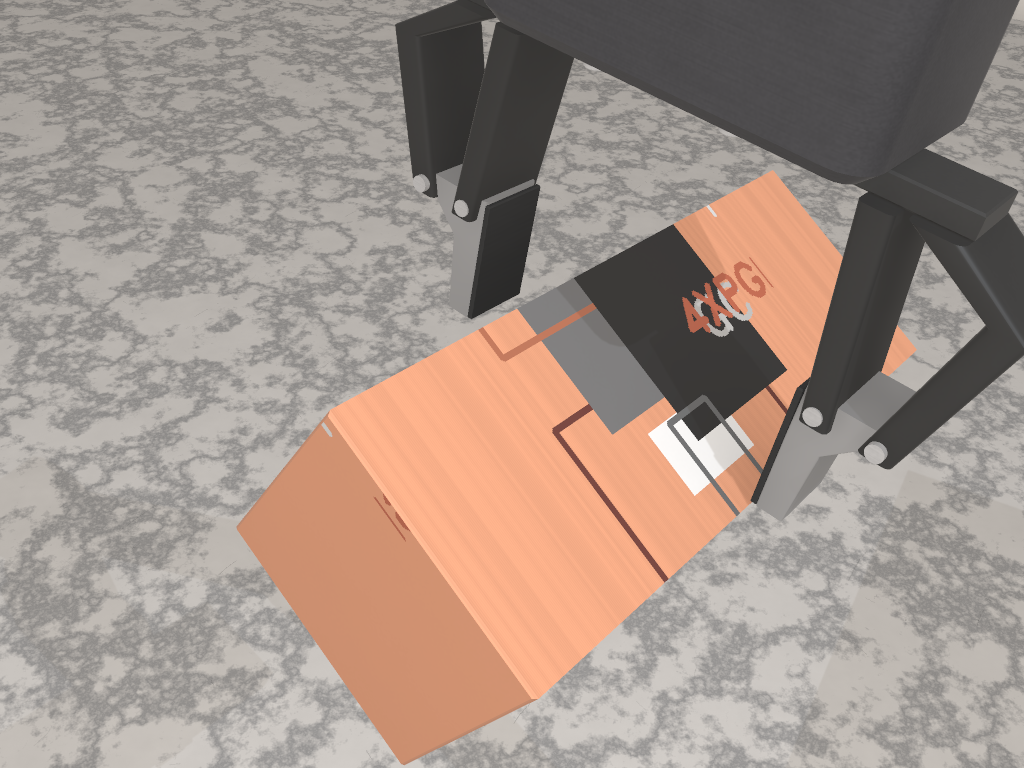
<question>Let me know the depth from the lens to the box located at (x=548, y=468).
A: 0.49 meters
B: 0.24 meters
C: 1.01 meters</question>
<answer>B</answer>
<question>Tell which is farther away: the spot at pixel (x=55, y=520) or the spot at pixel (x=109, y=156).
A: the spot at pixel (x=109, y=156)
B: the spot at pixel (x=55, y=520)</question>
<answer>A</answer>
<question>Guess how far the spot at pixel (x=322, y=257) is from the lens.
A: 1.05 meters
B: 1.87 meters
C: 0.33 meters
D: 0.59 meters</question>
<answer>B</answer>
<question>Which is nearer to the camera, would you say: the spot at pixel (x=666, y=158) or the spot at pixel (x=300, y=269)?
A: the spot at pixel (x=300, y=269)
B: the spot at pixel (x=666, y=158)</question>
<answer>A</answer>
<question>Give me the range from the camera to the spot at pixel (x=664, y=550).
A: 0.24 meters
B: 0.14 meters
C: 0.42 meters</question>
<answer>A</answer>
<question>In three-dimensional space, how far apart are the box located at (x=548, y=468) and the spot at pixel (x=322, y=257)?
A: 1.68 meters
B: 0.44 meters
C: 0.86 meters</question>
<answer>A</answer>
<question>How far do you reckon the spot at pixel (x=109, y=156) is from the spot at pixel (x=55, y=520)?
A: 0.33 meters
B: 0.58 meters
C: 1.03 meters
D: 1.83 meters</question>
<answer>C</answer>
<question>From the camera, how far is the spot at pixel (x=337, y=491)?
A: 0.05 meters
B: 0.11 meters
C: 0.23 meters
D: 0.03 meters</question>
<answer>C</answer>
